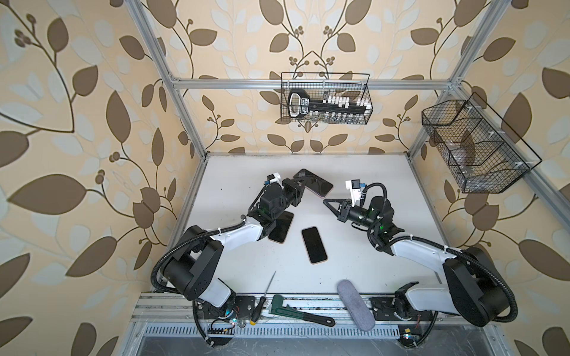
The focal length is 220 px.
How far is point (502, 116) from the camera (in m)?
0.713
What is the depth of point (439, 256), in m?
0.489
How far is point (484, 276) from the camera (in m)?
0.467
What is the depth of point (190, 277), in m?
0.443
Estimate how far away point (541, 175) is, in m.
0.595
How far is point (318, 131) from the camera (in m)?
1.140
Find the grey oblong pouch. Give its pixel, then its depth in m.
(354, 301), 0.733 m
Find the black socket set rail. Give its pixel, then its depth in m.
(300, 105), 0.851 m
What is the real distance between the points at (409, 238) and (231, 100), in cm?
89.8
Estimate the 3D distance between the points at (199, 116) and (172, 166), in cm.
28.4
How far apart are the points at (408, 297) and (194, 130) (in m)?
1.145
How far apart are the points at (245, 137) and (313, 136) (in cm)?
36.9
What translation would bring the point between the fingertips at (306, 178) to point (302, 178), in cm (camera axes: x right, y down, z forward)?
-1.5, -0.1, -1.1
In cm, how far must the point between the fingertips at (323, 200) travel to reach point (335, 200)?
5.2
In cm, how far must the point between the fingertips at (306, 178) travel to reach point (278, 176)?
10.9
